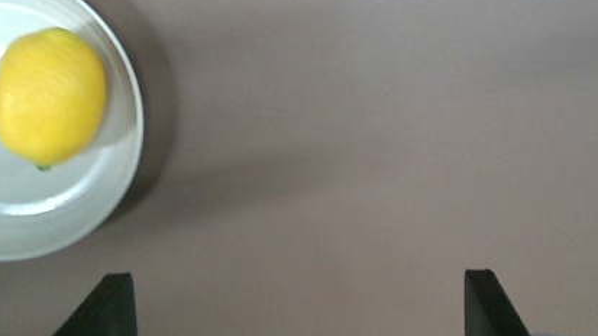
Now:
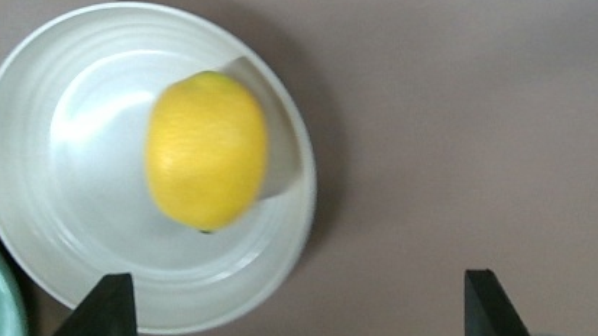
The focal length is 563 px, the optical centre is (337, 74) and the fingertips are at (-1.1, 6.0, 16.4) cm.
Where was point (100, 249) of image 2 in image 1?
out of view
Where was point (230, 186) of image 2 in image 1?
[66, 126]
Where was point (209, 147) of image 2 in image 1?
[49, 89]
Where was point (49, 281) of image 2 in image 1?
out of view
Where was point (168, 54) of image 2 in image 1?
[26, 10]
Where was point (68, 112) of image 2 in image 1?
out of view
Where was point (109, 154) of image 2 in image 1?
out of view
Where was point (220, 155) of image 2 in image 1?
[58, 98]
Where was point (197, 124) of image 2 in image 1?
[41, 69]
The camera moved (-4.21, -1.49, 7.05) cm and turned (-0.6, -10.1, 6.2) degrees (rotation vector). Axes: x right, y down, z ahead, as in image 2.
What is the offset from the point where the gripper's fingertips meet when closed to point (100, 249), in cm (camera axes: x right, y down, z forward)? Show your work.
In image 1: out of view, so can't triangulate
Estimated depth: about 34.3 cm
Right of the camera: about -14.6 cm
Down from the camera: about 10.8 cm
From the fingertips = (right, down, depth) - fingertips = (-14.6, 10.8, 34.3) - (-1.1, 6.0, 16.4) = (-13.5, 4.8, 17.9) cm
Between the fingers? no
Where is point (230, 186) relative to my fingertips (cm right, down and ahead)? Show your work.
In image 1: (66, 126)
Lens distortion: small
Corrected for the turn = (66, 126) rotated by (0.6, 10.1, -6.2) degrees = (186, 139)
Disparity in y = 139 - 186 = -47 px
Pixels from centre = 139 - 74 = 65 px
Depth = (focal length * move down - pixels from centre * move ahead) / disparity = (563 * (-1.49) - 65 * 7.05) / (-47) = (-838.87 - 458.25) / (-47) = -1297.12 / (-47) = 27.6 cm
Right of the camera = (x - centre x) * depth / focal length = (230 - 337) * 27.6 / 563 = -5.2 cm
Down from the camera = (y - centre y) * depth / focal length = (186 - 74) * 27.6 / 563 = 5.5 cm
From the fingertips = (right, down, depth) - fingertips = (-5.2, 5.5, 27.6) - (-1.1, 6.0, 16.4) = (-4.1, -0.5, 11.2) cm
Between the fingers? no
